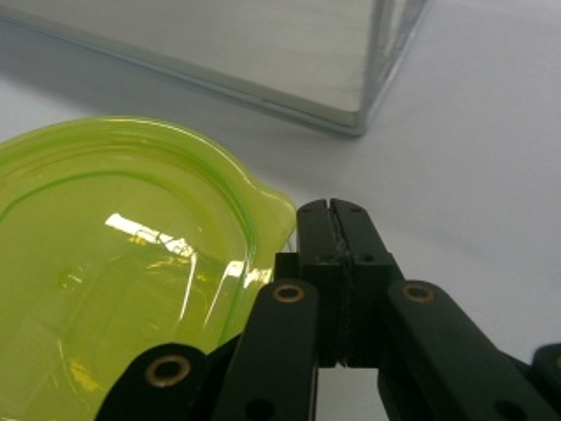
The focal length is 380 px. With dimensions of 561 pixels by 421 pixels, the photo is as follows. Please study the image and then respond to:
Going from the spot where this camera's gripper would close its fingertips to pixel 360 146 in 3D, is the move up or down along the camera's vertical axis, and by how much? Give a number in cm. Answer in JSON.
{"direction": "up", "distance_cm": 3.8}

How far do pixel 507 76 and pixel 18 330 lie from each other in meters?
0.25

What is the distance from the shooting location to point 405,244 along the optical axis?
0.527 ft

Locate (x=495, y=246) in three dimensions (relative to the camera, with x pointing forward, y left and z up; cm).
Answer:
(15.7, -9.1, -1.5)

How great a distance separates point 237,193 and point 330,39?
11.0cm

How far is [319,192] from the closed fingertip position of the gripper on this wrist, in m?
0.07

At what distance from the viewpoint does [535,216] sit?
0.16 meters

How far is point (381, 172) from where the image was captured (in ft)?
0.59

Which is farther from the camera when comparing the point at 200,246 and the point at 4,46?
the point at 4,46

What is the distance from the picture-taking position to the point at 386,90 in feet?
0.67

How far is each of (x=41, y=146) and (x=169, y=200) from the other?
0.213ft

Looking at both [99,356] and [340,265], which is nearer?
[340,265]

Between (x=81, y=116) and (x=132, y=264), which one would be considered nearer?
(x=132, y=264)

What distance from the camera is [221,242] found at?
15.2 centimetres

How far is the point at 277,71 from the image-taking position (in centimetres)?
19.8

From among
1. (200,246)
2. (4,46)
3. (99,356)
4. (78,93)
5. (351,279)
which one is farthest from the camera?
(4,46)

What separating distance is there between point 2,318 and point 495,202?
204 millimetres

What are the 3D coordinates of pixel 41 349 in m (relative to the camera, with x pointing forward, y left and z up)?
(0.132, 0.081, -0.047)

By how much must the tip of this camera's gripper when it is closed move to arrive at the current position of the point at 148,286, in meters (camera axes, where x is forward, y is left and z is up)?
(0.034, 0.063, -0.022)

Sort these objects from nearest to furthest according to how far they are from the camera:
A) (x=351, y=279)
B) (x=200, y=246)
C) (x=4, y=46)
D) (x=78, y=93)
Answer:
(x=351, y=279)
(x=200, y=246)
(x=78, y=93)
(x=4, y=46)

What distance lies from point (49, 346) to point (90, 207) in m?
0.06

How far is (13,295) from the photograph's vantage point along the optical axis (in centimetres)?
14.9

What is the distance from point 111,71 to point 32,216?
10.7 centimetres

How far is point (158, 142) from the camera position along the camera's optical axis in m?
0.17

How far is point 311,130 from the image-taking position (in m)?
0.20

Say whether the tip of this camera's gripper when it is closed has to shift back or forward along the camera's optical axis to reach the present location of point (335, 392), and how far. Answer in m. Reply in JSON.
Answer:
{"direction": "forward", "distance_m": 0.023}

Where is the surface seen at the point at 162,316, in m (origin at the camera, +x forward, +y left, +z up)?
(0.137, 0.042, -0.038)
